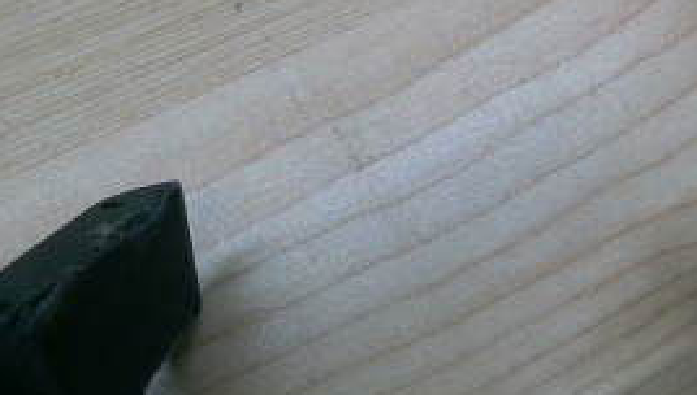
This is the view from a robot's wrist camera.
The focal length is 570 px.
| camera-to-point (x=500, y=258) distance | 9.7 centimeters |
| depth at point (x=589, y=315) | 9.1 centimeters |
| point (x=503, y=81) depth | 11.2 centimeters |
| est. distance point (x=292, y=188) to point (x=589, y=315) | 5.7 centimeters |
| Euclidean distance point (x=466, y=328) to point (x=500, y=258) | 1.4 centimeters |
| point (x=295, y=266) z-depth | 10.0 centimeters |
